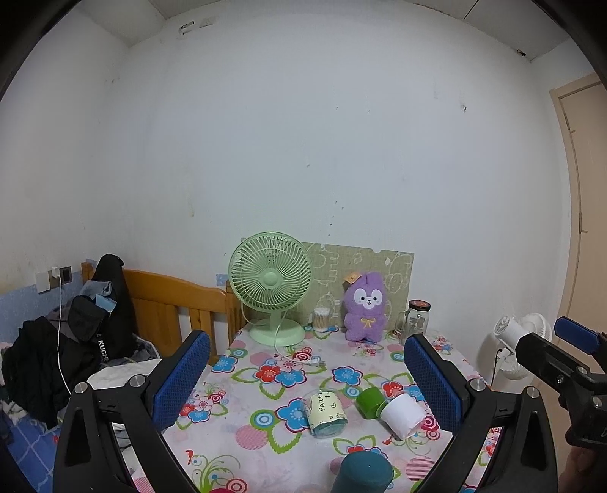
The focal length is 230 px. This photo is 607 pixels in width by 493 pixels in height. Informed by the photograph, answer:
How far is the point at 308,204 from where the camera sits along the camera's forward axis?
0.741m

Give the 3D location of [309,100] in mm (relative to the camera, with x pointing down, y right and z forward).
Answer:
(-578, 14, 673)

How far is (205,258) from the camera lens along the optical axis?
0.790m

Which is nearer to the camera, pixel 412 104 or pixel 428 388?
pixel 428 388

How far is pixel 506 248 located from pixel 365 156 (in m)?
0.709

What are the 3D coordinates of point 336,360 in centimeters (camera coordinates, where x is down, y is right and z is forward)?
(25.6, 8.2, 58.6)

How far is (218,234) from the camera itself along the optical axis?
30.41 inches

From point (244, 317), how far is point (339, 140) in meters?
0.674

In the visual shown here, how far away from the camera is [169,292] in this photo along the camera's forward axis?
0.781 metres

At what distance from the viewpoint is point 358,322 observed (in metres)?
0.688

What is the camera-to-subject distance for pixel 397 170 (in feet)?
2.304

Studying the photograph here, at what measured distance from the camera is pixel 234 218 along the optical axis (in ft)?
2.495

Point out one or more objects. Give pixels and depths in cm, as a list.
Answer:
- green cup (369, 401): 37.0 cm
- white cup (401, 414): 31.5 cm
- pale printed cup (326, 412): 32.3 cm

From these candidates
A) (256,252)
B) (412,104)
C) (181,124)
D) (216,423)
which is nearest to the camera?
(216,423)

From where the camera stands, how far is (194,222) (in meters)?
0.770

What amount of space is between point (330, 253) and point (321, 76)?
2.187ft

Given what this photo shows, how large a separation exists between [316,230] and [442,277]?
489 millimetres
